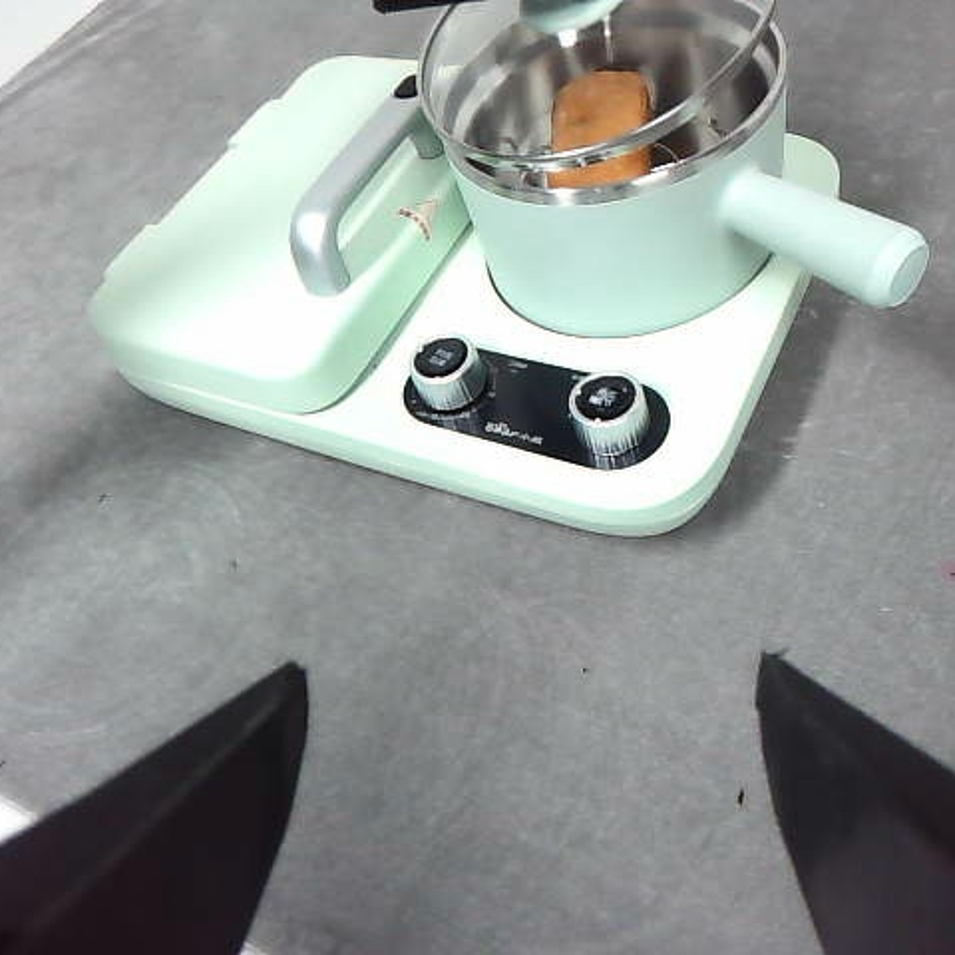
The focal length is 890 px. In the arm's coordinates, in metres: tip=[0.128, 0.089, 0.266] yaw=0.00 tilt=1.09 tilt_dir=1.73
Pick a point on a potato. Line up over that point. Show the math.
Potato: at (599, 112)
Going straight down, the gripper lands: below the picture
Error right in the picture ≈ 0.003 m
Error up in the picture ≈ 0.321 m
Picture right, in the arm's axes = (cos(yaw), sin(yaw)) = (cos(0.00), sin(0.00)) = (1.000, 0.000)
Picture up, in the arm's axes = (-sin(yaw), cos(yaw)) = (0.000, 1.000)
Move = error right × picture right + error up × picture up = 0.003 × (1.000, 0.000) + 0.321 × (0.000, 1.000) = (0.003, 0.321) m
New position = tip + move = (0.128, 0.089) + (0.003, 0.321) = (0.131, 0.410) m
Distance to move = √(0.003² + 0.321²) = 0.321 m
Lined up before the move (within 0.02 m)? 0.321 ≥ 0.02, so no
